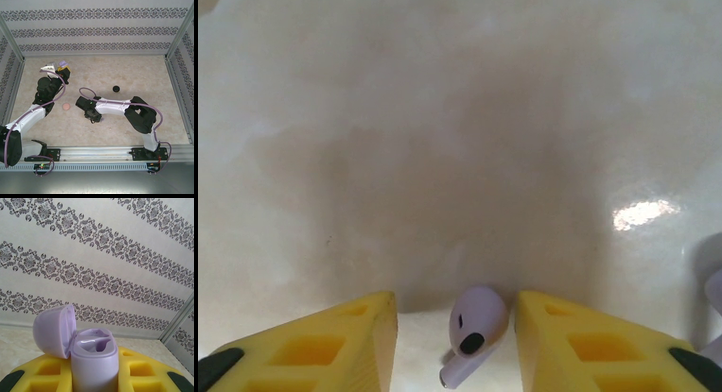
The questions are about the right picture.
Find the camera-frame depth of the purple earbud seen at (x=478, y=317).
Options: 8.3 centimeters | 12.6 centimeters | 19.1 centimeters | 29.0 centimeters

8.3 centimeters

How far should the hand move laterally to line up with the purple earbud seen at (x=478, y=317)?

Right 0.5 centimeters

